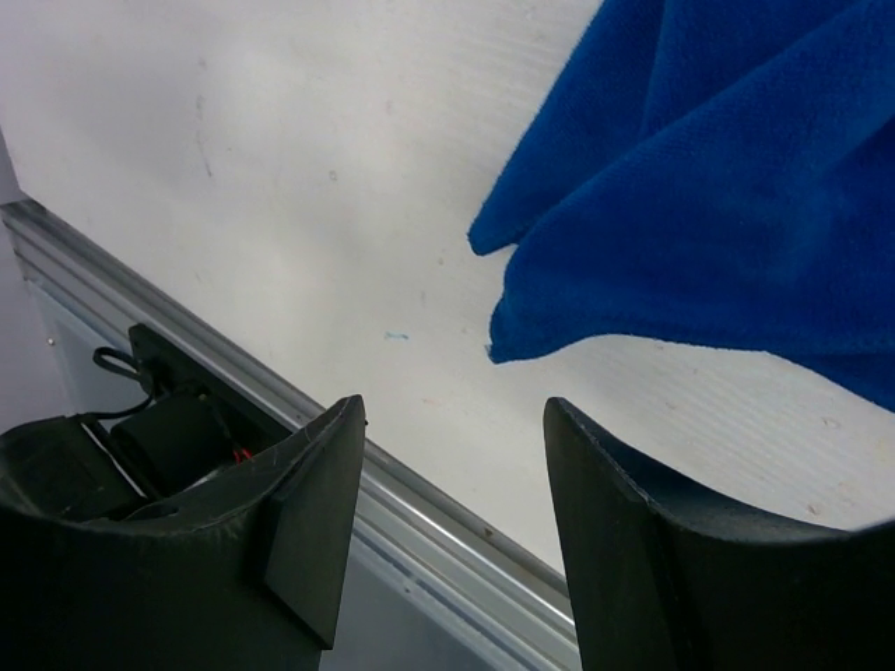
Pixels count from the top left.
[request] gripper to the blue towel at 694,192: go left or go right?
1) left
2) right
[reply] 2
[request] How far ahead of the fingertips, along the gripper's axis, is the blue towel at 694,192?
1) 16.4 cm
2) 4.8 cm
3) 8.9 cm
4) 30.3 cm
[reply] 2
